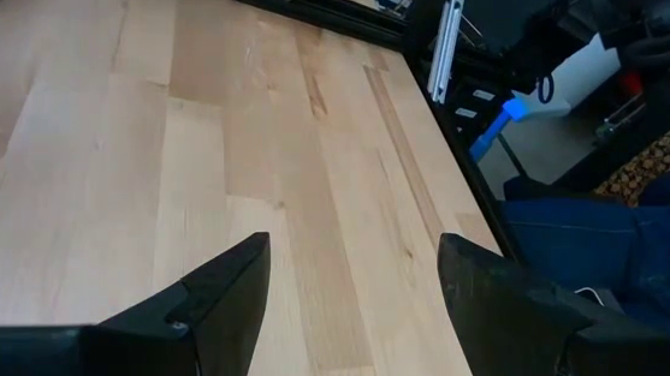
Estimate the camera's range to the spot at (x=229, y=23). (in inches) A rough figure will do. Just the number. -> 17
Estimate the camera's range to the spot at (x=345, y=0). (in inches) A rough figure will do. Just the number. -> 22
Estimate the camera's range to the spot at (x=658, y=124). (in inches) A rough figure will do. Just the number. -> 56
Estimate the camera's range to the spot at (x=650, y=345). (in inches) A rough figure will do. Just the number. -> 2
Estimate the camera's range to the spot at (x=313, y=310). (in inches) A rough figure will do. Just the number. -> 10
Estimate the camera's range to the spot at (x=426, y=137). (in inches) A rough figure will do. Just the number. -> 19
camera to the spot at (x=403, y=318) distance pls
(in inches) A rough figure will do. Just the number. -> 12
